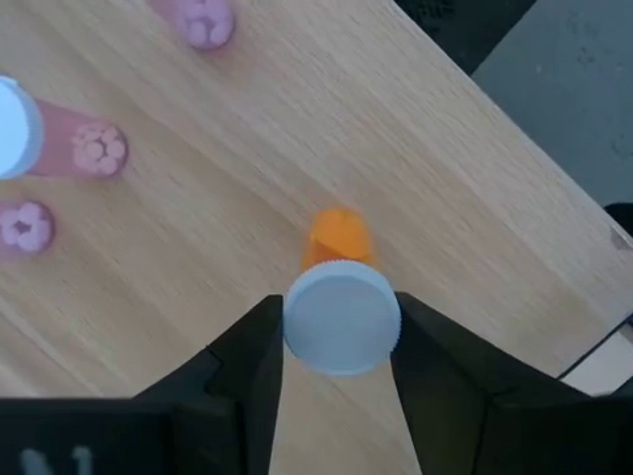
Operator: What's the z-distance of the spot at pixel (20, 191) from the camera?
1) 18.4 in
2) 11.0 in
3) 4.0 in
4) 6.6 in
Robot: 4)
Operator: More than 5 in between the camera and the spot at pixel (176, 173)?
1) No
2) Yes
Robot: 2)
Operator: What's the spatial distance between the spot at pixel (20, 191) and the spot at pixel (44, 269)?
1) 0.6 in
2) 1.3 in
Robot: 2)
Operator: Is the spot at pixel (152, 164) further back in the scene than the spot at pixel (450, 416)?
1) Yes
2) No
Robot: 1)
